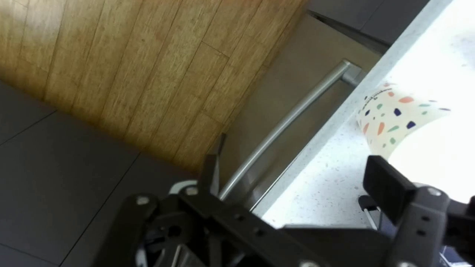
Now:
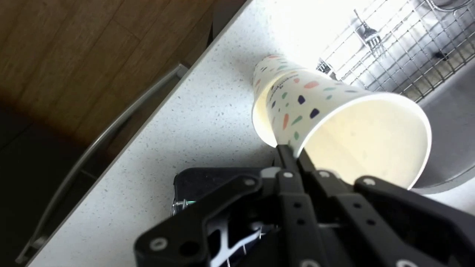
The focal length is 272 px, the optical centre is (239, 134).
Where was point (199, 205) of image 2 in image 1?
on the gripper
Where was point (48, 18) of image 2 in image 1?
[146, 53]
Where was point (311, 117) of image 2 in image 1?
moved
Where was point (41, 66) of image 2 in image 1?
[143, 98]
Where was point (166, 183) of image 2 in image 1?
[344, 208]
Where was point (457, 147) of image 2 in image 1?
out of view
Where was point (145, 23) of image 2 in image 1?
[233, 39]
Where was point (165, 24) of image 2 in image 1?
[252, 37]
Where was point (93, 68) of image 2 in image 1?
[187, 93]
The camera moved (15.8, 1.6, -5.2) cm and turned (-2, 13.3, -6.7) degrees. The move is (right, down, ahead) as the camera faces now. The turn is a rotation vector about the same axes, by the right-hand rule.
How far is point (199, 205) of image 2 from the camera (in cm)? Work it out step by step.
Match in image 1: it moves with the camera, so can't triangulate
Estimated depth: about 10.3 cm
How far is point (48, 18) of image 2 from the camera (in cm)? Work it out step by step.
Match in image 1: (146, 53)
Lens distortion: small
Corrected for the turn = (146, 53) rotated by (2, -13.3, 6.7) degrees = (79, 17)
Disparity in x = 79 - 48 = 31 px
Pixels from centre = 79 - 239 = -160 px
Depth = (focal length * move right - pixels from centre * move ahead) / disparity = (272 * 15.8 - (-160) * (-5.2)) / 31 = (4297.6 - 832) / 31 = 3465.6 / 31 = 111.8 cm
